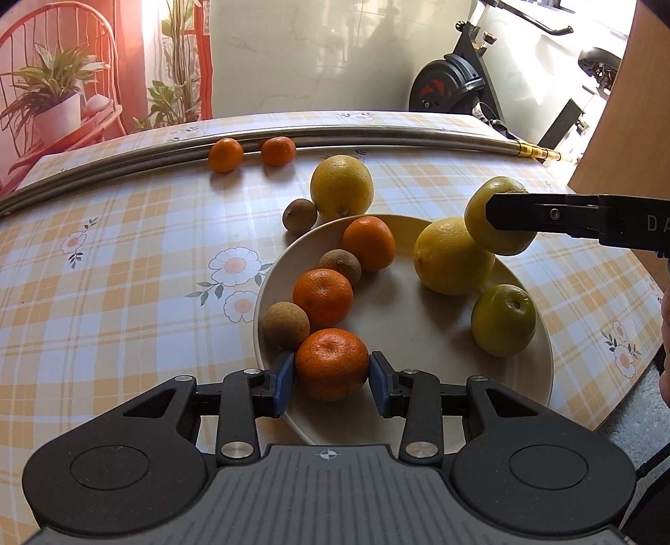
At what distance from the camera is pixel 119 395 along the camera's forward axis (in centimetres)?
15.1

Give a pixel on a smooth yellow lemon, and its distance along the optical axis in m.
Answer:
(450, 258), 0.192 m

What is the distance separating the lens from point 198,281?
214 mm

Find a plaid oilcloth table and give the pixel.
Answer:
[126,294]

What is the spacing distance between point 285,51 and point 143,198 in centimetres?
121.8

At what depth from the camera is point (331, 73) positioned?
122.2 cm

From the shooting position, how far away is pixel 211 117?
1.08 metres

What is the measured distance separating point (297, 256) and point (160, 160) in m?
0.23

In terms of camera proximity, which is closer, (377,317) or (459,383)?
(459,383)

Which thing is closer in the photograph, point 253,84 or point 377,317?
point 377,317

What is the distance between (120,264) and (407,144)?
36.7 cm

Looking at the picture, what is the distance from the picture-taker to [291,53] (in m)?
1.09

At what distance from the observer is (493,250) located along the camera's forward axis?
161 millimetres

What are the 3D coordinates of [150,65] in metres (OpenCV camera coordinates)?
(-0.514, -0.627, 0.627)

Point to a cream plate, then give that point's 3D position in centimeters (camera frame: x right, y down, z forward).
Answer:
(540, 377), at (13.8, 6.1, 16.3)

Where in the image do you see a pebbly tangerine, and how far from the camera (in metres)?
[332, 364], 0.131 metres

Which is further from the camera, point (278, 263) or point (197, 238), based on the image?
point (197, 238)

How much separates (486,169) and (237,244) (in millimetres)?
360

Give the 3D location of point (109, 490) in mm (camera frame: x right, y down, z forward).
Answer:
(-43, 41, 40)

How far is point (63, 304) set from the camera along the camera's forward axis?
0.18 m

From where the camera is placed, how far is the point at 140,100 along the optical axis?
66.2cm
